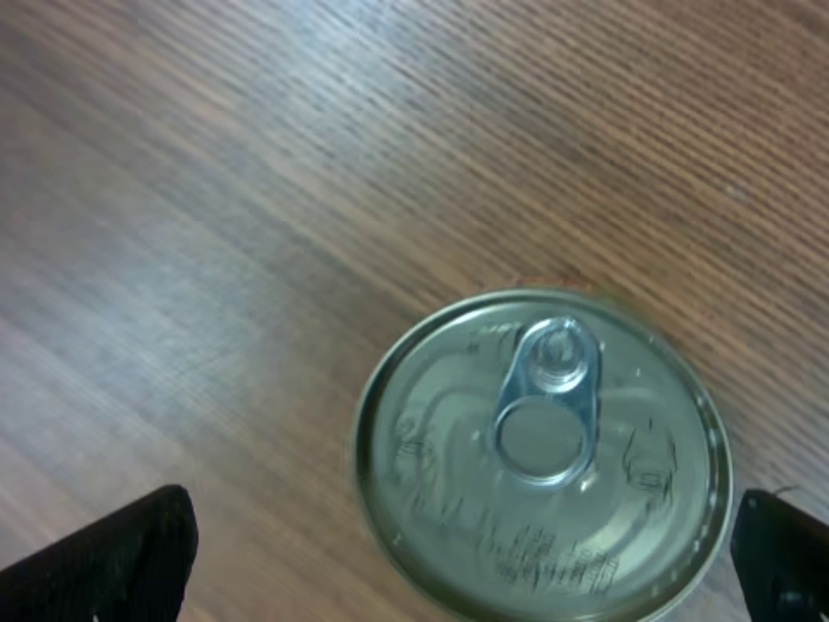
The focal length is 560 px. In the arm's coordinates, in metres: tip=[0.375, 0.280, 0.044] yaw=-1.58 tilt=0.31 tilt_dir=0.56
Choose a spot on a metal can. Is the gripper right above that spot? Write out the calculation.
Metal can: at (482, 387)
Spot straight below the gripper: (499, 411)
Offset right in the image ≈ -0.002 m
Offset up in the image ≈ 0.012 m
Image right, in the arm's axes = (cos(yaw), sin(yaw)) = (cos(-1.58), sin(-1.58)) = (-0.009, -1.000)
Image up, in the arm's axes = (-sin(yaw), cos(yaw)) = (1.000, -0.009)
Move = offset right * image right + offset up * image up = -0.002 * (-0.009, -1.000) + 0.012 * (1.000, -0.009) = (0.012, 0.002) m
New position = tip + move = (0.375, 0.280) + (0.012, 0.002) = (0.387, 0.282) m
Distance to move = sqrt(0.012^2 + 0.002^2) = 0.012 m
Lined up (within 0.02 m)? 0.012 < 0.02, so yes
